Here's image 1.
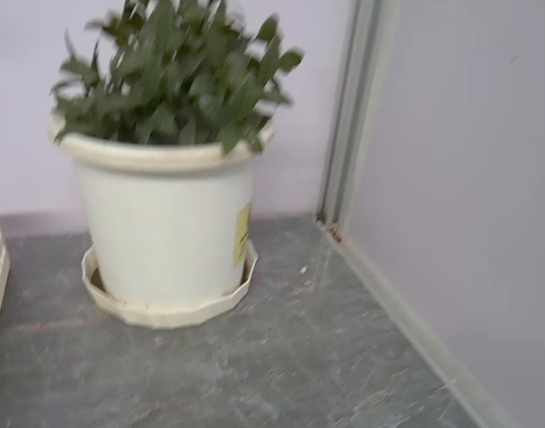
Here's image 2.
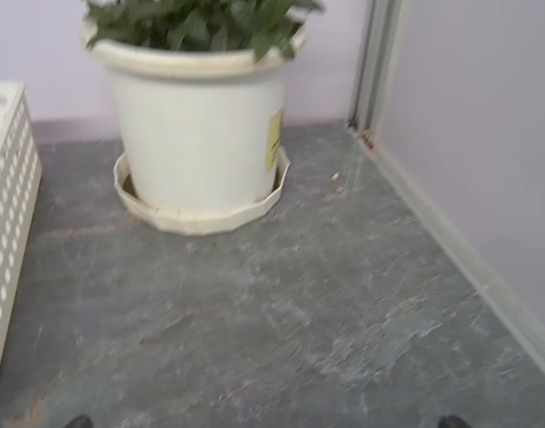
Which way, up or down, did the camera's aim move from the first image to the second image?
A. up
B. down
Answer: B
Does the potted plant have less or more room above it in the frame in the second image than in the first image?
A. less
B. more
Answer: A
